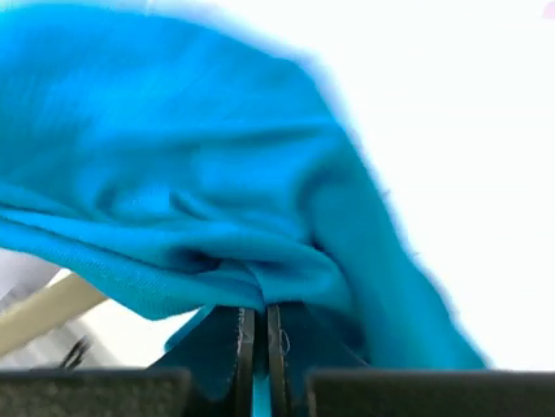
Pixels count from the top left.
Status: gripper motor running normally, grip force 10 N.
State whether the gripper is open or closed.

Closed, or nearly so

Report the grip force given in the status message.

10 N

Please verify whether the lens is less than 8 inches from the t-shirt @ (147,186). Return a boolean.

true

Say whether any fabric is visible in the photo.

Yes, there is.

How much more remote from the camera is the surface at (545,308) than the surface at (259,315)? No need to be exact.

15 inches

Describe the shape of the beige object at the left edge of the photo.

Long and straight, like a bar

